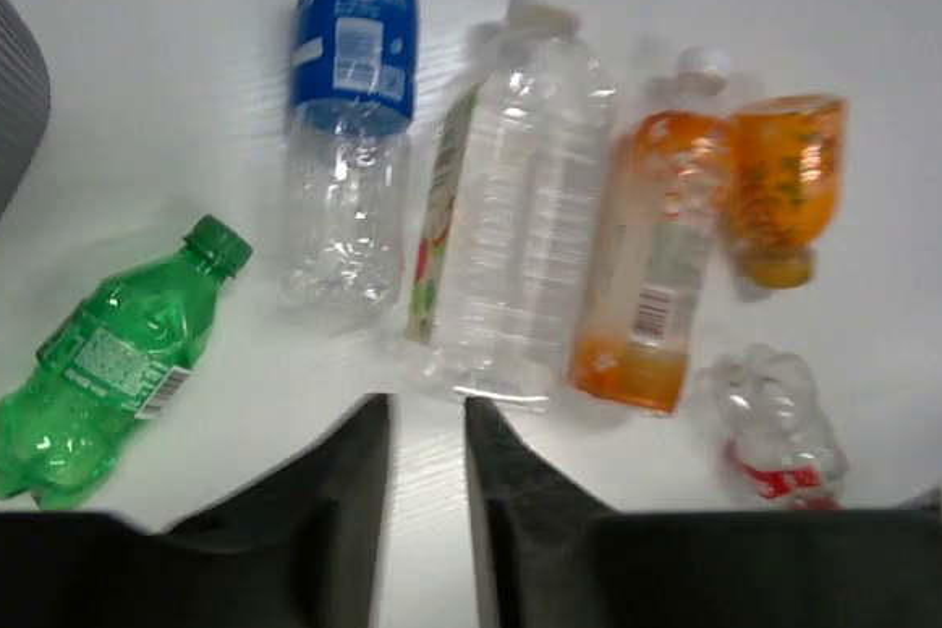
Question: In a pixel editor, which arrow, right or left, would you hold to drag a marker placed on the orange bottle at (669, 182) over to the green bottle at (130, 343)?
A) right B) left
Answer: B

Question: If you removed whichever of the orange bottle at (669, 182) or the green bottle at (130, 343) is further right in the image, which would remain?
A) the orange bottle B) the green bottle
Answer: B

